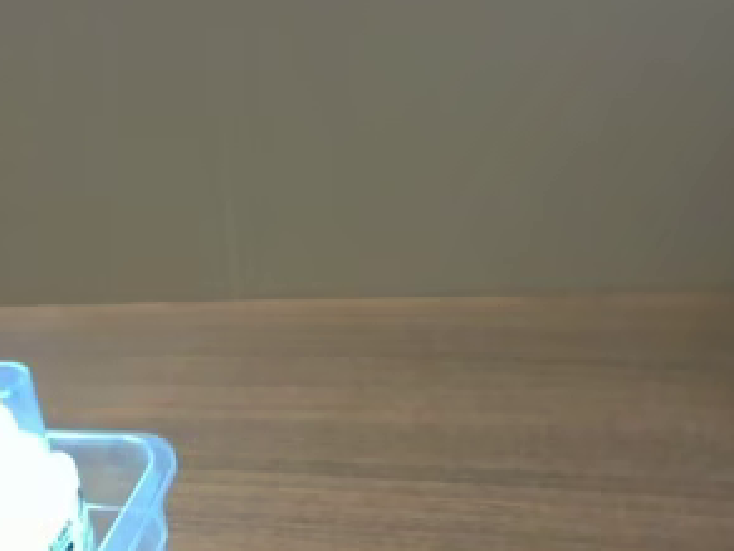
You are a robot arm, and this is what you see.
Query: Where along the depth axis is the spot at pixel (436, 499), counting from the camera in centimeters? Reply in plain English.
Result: From the lens, the spot at pixel (436, 499) is about 41.2cm away.
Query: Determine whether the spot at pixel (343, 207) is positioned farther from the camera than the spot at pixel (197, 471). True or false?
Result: True.
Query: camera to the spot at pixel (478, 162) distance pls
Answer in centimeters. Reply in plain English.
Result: Along the camera's viewing axis, the spot at pixel (478, 162) is 58.8cm out.
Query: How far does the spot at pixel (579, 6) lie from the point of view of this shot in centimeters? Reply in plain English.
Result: The z-distance from the camera to the spot at pixel (579, 6) is 53.9cm.
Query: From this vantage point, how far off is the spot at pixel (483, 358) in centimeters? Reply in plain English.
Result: The estimated depth of the spot at pixel (483, 358) from the camera is 54.4cm.
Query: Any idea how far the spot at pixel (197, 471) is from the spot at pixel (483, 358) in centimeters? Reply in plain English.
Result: A string stretched from the spot at pixel (197, 471) to the spot at pixel (483, 358) would measure 20.5cm.
